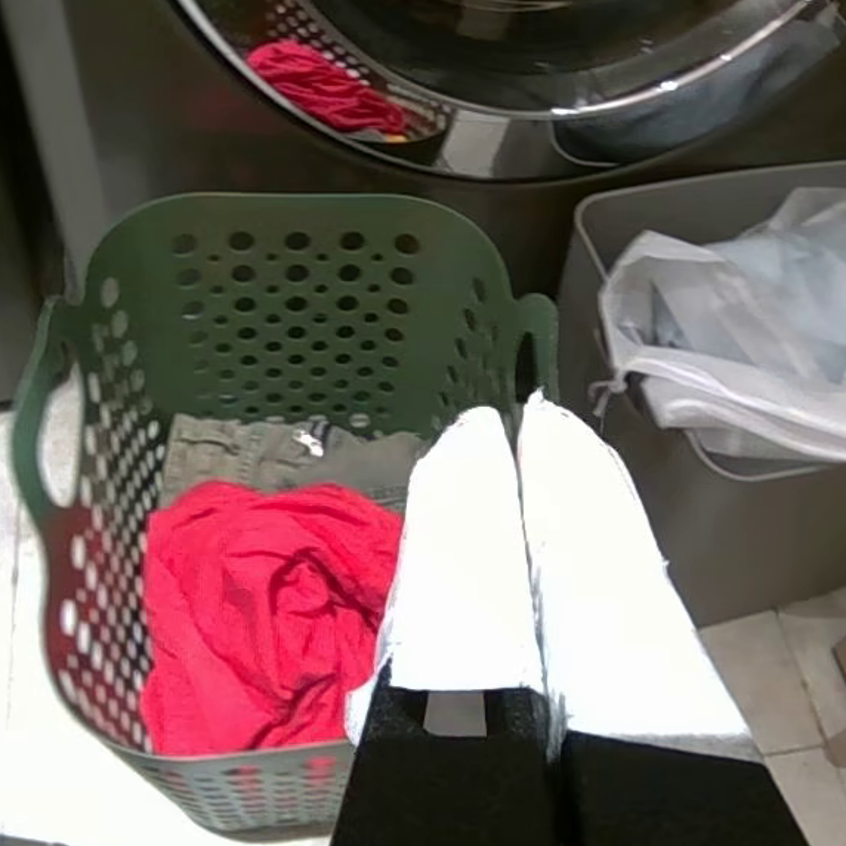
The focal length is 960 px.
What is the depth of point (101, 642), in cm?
55.7
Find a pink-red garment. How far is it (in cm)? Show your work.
Location: (295, 68)
Endpoints: (260, 46), (391, 135)
Size in pixels = √((391 - 260)² + (135 - 46)²) = 158 px
Real size ≈ 10.4 cm
Distance = focal length · real size / size in pixels = 960 · 10.4 / 158 = 63.2 cm
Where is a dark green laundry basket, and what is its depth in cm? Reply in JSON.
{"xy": [275, 305], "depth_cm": 71.9}
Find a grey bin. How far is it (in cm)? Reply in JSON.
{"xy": [781, 531], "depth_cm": 68.3}
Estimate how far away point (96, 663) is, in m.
0.545
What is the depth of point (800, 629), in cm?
86.0
